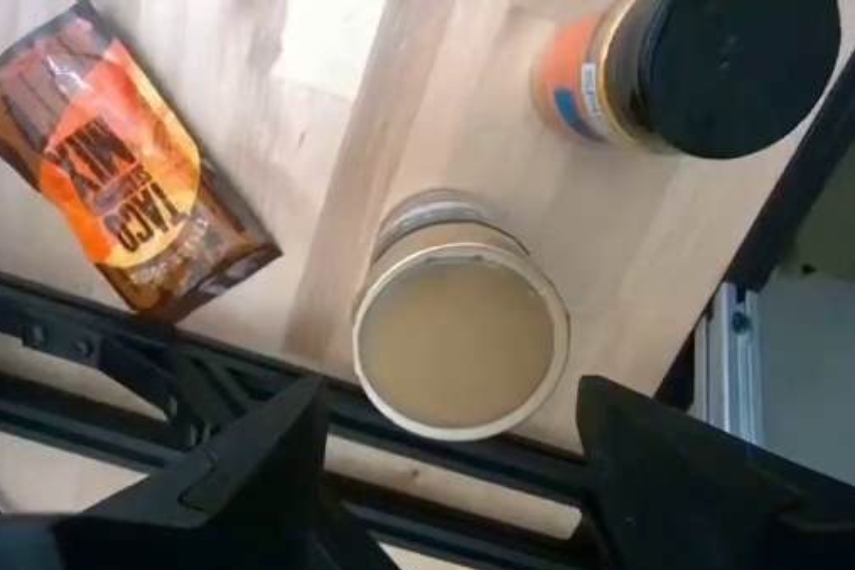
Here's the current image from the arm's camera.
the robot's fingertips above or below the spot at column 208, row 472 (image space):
Above.
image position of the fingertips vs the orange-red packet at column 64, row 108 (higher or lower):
Lower.
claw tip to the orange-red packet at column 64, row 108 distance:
20.8 cm.
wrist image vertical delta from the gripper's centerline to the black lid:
Up by 6.7 cm.
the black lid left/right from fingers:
Right by 6.5 cm.
